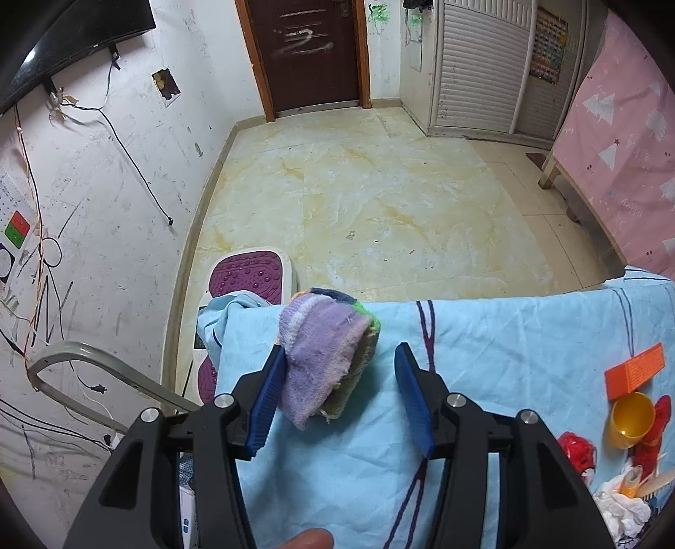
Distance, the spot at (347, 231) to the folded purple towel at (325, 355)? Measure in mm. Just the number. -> 1087
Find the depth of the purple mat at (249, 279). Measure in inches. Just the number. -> 38.4
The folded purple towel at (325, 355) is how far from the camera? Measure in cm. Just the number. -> 10.8
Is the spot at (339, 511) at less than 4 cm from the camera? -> Nope
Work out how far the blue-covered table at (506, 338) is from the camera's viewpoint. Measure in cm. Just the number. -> 13.0
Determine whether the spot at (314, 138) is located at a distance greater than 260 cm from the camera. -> Nope
